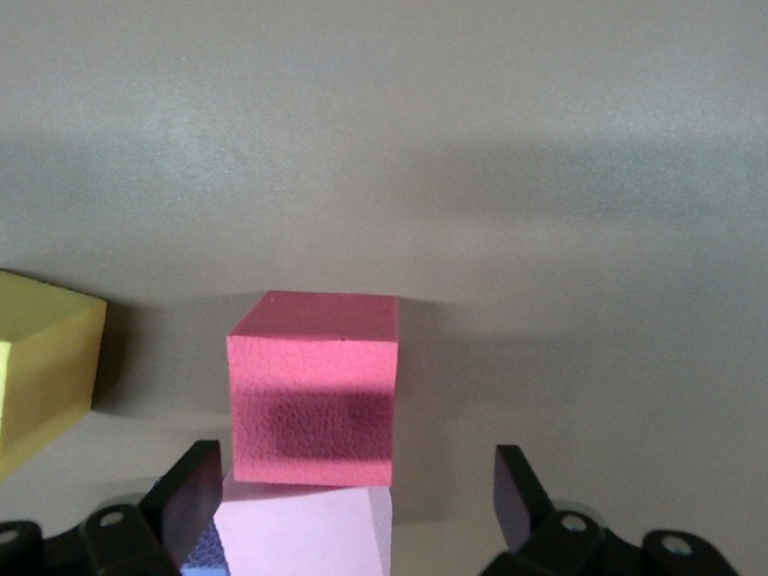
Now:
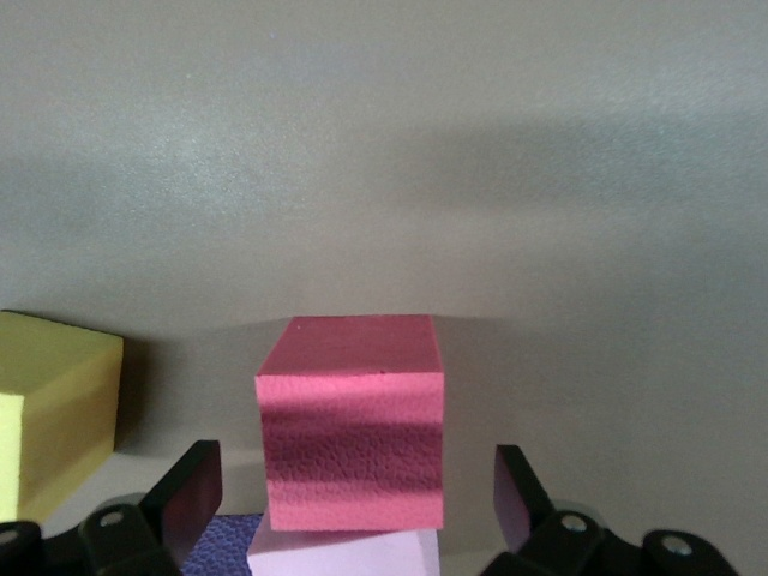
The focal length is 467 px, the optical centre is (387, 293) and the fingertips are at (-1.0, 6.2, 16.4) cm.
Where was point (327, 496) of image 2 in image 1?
[286, 451]
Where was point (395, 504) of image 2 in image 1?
[348, 462]
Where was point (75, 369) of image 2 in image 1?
[58, 326]
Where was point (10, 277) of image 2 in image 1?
[1, 237]
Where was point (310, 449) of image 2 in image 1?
[273, 406]
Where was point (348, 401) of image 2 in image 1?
[309, 364]
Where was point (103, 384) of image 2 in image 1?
[85, 342]
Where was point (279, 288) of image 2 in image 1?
[256, 263]
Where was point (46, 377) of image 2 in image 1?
[31, 329]
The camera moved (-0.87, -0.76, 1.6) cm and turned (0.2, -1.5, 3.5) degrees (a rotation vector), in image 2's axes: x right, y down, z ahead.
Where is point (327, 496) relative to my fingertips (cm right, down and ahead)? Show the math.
Match in image 1: (286, 451)
Lens distortion: small
Without the rotation = (286, 451) rotated by (-0.2, 1.5, -3.5) degrees = (308, 457)
Parallax in y = 457 - 496 = -39 px
Pixels from centre = 457 - 293 = 164 px
Depth = (focal length * move down - pixels from centre * move ahead) / parallax = (467 * (-0.76) - 164 * 1.6) / (-39) = (-354.92 - 262.4) / (-39) = -617.32 / (-39) = 15.8 cm
Right of the camera = (x - centre x) * depth / focal length = (327 - 387) * 15.8 / 467 = -2.0 cm
Down from the camera = (y - centre y) * depth / focal length = (496 - 293) * 15.8 / 467 = 6.9 cm
From the fingertips = (right, down, depth) - fingertips = (-2.0, 6.9, 15.8) - (-1.0, 6.2, 16.4) = (-1.0, 0.7, -0.6) cm
Would closing now pinch that exact spot? yes
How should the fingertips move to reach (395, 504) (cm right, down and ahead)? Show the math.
Match in image 1: (348, 462)
Lens distortion: small
Without the rotation = (348, 462) rotated by (-0.2, 1.5, -3.5) degrees = (371, 465)
Parallax in y = 465 - 504 = -39 px
Pixels from centre = 465 - 293 = 172 px
Depth = (focal length * move down - pixels from centre * move ahead) / parallax = (467 * (-0.76) - 172 * 1.6) / (-39) = (-354.92 - 275.2) / (-39) = -630.12 / (-39) = 16.2 cm
Right of the camera = (x - centre x) * depth / focal length = (395 - 387) * 16.2 / 467 = 0.3 cm
Down from the camera = (y - centre y) * depth / focal length = (504 - 293) * 16.2 / 467 = 7.3 cm
From the fingertips = (right, down, depth) - fingertips = (0.3, 7.3, 16.2) - (-1.0, 6.2, 16.4) = (1.3, 1.1, -0.2) cm
Would closing now pinch that exact spot? maybe
